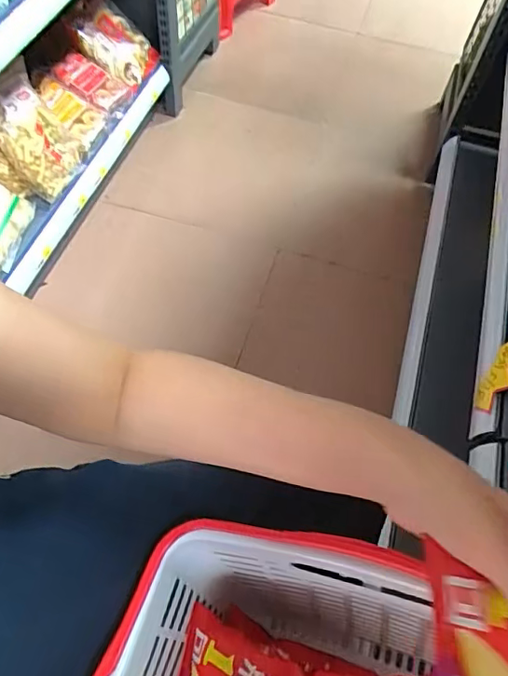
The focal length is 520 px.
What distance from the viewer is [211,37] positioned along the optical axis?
1522 millimetres

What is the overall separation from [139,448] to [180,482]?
3.55 inches

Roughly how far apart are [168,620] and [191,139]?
4.608 feet

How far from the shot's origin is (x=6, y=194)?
1.032 m

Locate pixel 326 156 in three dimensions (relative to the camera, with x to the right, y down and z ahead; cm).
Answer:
(20.3, -50.7, 145.6)

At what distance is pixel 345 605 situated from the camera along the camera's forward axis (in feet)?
1.701

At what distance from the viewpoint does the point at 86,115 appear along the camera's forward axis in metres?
1.155

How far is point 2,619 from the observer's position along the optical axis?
1.209ft

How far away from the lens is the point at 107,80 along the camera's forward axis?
4.032 feet

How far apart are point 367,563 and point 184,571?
14.4 cm

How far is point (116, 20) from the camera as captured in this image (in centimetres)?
124.0

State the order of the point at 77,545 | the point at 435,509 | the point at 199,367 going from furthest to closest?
the point at 77,545 → the point at 199,367 → the point at 435,509

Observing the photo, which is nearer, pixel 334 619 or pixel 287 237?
pixel 334 619

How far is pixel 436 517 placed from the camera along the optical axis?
25.0 cm

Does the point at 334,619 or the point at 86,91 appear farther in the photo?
the point at 86,91

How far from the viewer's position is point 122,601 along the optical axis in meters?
0.383

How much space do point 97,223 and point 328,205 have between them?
0.594m

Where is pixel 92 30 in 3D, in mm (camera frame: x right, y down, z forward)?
(-372, -710, 1198)

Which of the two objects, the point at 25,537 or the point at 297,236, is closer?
the point at 25,537

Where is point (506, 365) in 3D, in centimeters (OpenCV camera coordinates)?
(31.3, 3.4, 64.8)

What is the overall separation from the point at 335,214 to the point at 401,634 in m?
1.032

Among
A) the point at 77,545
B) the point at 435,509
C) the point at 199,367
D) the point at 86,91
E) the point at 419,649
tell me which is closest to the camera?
the point at 435,509

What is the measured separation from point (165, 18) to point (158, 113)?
0.917ft
